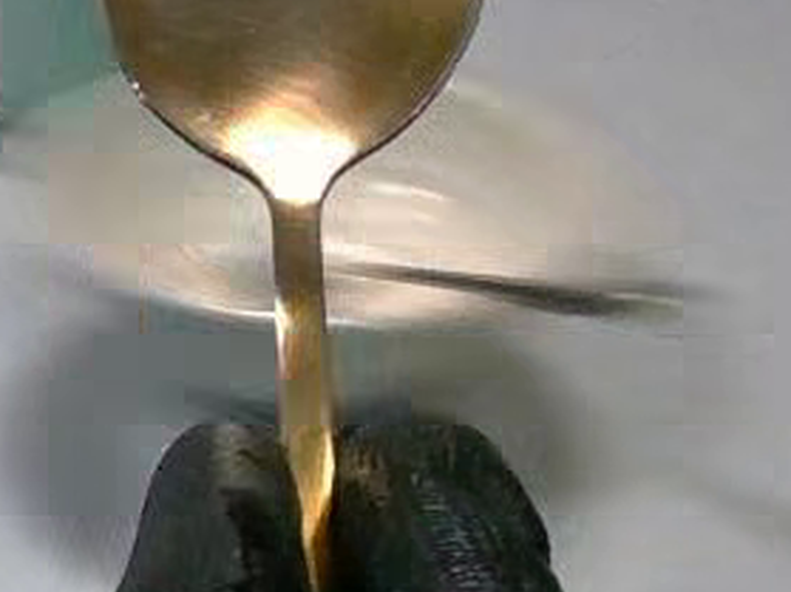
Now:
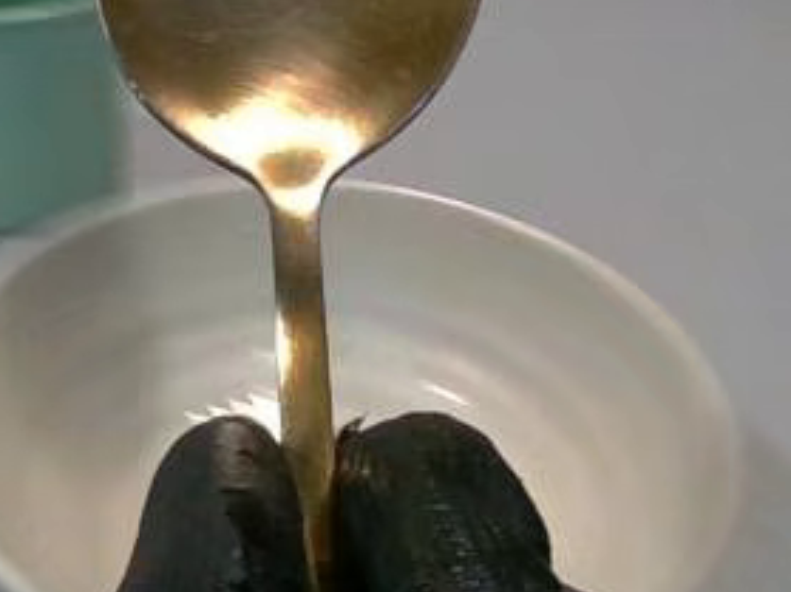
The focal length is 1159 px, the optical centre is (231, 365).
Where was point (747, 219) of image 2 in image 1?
[696, 131]
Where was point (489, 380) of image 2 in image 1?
[461, 207]
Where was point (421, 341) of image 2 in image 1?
[406, 179]
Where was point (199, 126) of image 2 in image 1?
moved
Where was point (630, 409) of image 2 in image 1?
[572, 212]
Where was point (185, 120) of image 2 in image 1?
moved
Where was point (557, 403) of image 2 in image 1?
[515, 218]
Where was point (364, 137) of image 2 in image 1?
moved
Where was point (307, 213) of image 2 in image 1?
moved
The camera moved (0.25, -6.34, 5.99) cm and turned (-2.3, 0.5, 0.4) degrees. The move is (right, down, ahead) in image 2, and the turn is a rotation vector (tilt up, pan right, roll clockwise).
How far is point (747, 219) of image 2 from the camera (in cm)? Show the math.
Same point in image 1: (696, 131)
Lens distortion: small
Corrected for the turn = (696, 131) rotated by (2.3, -0.5, -0.4) degrees = (687, 80)
Disparity in y = 80 − 219 = -139 px
Pixels from centre = 80 − 365 = -285 px
Depth = (focal length × move down − pixels from centre × move ahead) ÷ disparity = (1159 × (-6.34) − (-285) × 5.99) ÷ (-139) = (-7348.06 − (-1707.15)) ÷ (-139) = -5640.91 ÷ (-139) = 40.6 cm
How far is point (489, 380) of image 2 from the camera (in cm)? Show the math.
Same point in image 1: (461, 207)
Lens distortion: small
Corrected for the turn = (461, 207) rotated by (2.3, -0.5, -0.4) degrees = (451, 158)
Disparity in y = 158 − 380 = -222 px
Pixels from centre = 158 − 365 = -207 px
Depth = (focal length × move down − pixels from centre × move ahead) ÷ disparity = (1159 × (-6.34) − (-207) × 5.99) ÷ (-222) = (-7348.06 − (-1239.93)) ÷ (-222) = -6108.13 ÷ (-222) = 27.5 cm
